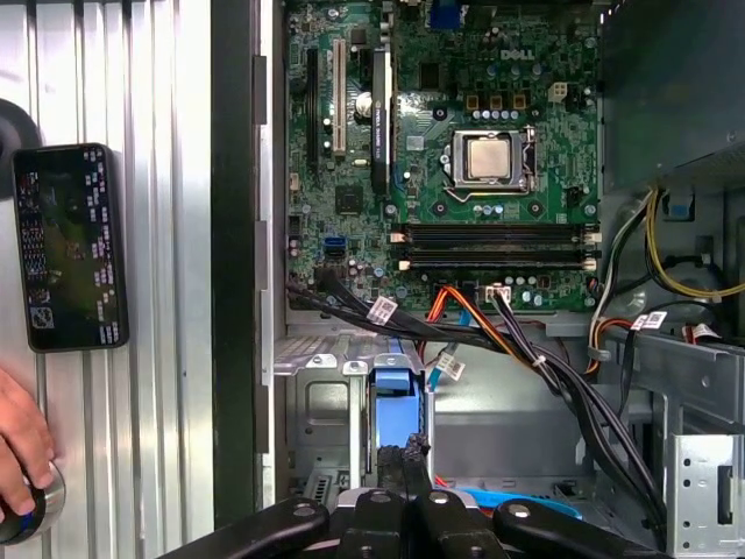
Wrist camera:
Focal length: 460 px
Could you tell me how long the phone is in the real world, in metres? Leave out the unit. 0.165
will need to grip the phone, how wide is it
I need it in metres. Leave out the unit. 0.085
